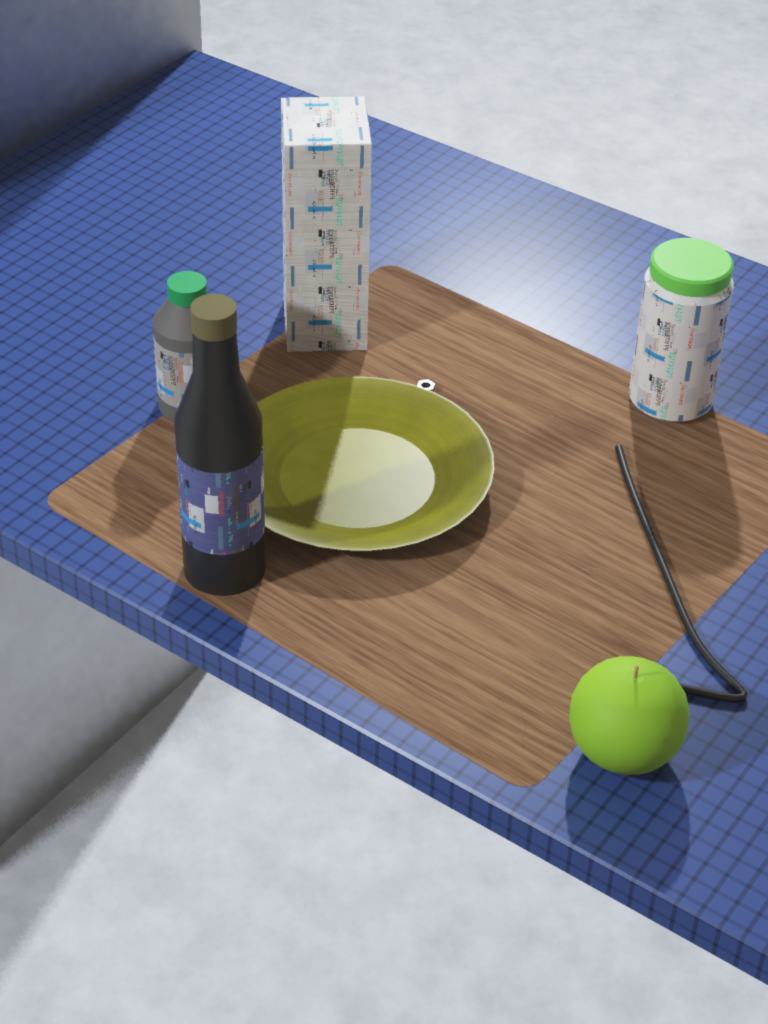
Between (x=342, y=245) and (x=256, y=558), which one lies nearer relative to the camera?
(x=256, y=558)

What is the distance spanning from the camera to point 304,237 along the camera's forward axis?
1504mm

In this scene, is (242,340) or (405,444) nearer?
(405,444)

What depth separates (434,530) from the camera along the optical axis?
1.38 metres

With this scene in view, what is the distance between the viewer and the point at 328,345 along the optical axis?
5.168 ft

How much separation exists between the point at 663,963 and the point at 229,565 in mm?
1075

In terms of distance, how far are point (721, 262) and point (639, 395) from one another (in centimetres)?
13.0

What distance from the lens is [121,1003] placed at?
213.1cm

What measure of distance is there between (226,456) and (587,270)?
533 millimetres

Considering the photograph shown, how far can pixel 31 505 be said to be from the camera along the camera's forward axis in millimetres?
1423

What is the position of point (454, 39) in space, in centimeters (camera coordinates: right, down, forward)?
(14.6, -98.2, 391.1)

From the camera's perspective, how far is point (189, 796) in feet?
7.75

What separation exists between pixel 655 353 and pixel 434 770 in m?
0.42

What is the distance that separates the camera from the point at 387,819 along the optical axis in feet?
7.68

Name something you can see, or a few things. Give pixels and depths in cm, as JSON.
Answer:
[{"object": "jar", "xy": [681, 329], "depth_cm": 145.2}, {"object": "box", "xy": [326, 222], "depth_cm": 149.6}]

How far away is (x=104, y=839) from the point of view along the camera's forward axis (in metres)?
2.31

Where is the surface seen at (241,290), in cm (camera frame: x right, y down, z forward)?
(-12.4, -19.4, 164.5)

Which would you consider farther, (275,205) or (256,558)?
(275,205)
